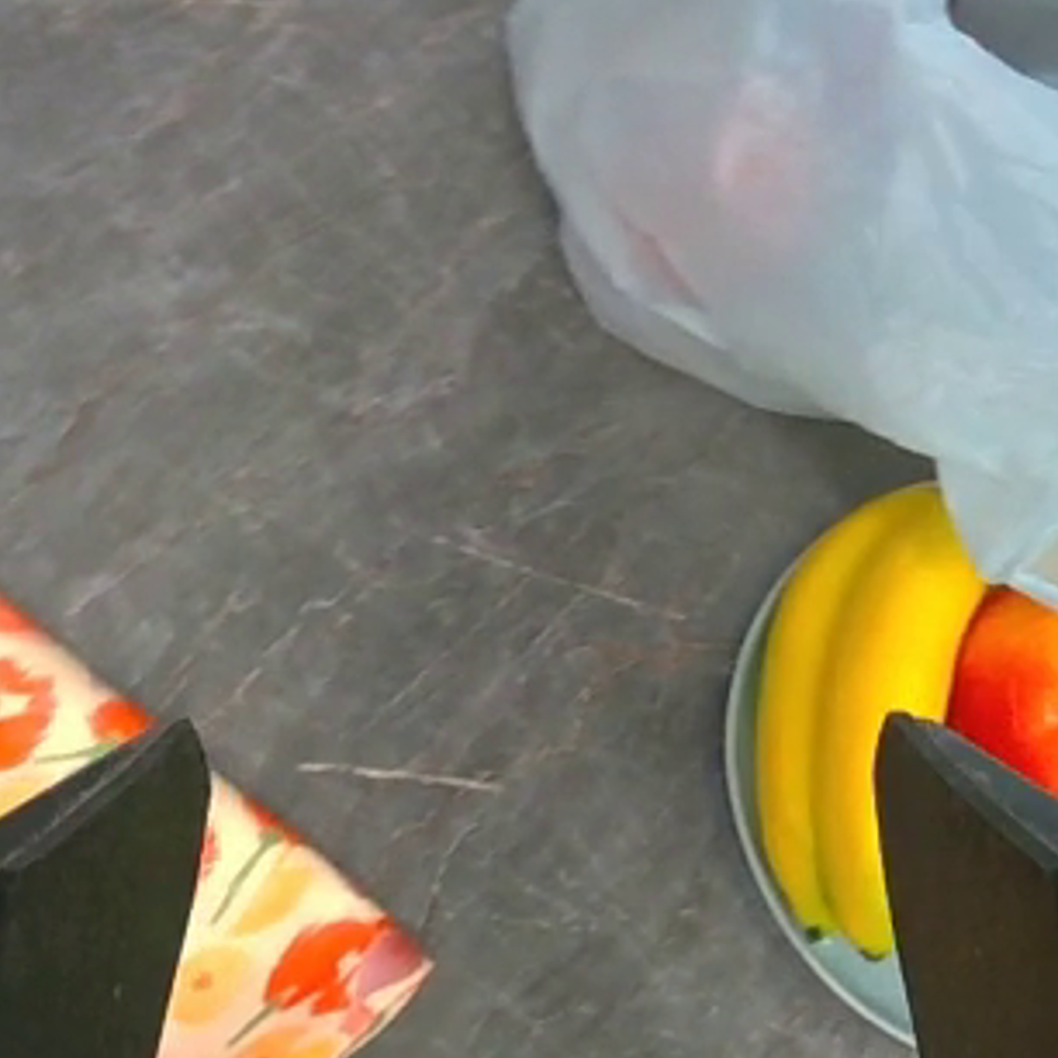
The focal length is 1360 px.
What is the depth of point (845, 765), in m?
0.41
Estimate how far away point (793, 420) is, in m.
0.51
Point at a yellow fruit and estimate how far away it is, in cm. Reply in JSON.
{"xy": [790, 700], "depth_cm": 43.6}
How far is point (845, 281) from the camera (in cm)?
38.3
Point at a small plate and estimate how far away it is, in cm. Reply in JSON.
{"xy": [852, 973], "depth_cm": 44.1}
